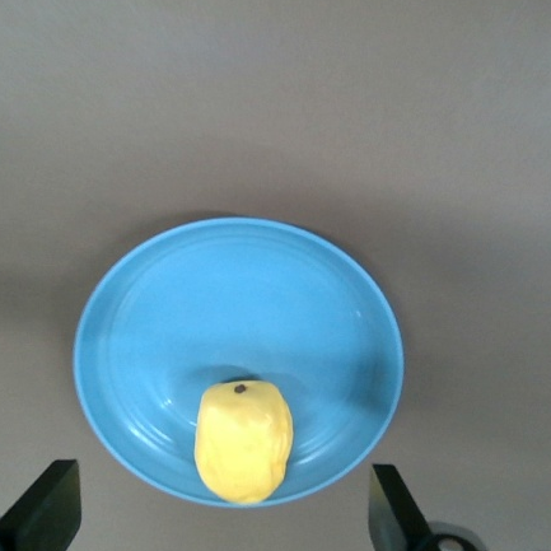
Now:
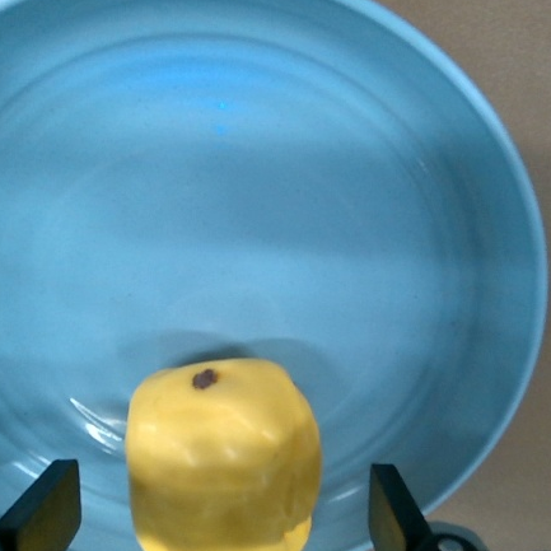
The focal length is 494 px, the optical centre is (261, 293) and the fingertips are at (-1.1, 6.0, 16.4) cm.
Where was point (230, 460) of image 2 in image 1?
[251, 428]
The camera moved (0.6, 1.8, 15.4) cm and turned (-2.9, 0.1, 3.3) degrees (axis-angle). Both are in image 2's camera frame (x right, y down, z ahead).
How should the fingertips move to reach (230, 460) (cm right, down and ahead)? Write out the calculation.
Same point in image 1: (251, 428)
Lens distortion: small
Corrected for the turn = (251, 428) rotated by (2.9, -0.1, -3.3) degrees = (257, 402)
Parallax in y = 402 - 460 = -58 px
Pixels from centre = 402 - 293 = 109 px
Depth = (focal length * move down - pixels from centre * move ahead) / parallax = (494 * 1.8 - 109 * 15.4) / (-58) = (889.2 - 1678.6) / (-58) = -789.4 / (-58) = 13.6 cm
Right of the camera = (x - centre x) * depth / focal length = (230 - 261) * 13.6 / 494 = -0.9 cm
Down from the camera = (y - centre y) * depth / focal length = (460 - 293) * 13.6 / 494 = 4.6 cm
Offset = (right, down, depth) - fingertips = (-0.9, 4.6, 13.6) - (-1.1, 6.0, 16.4) = (0.2, -1.4, -2.8) cm
Would closing now pinch that exact spot? maybe
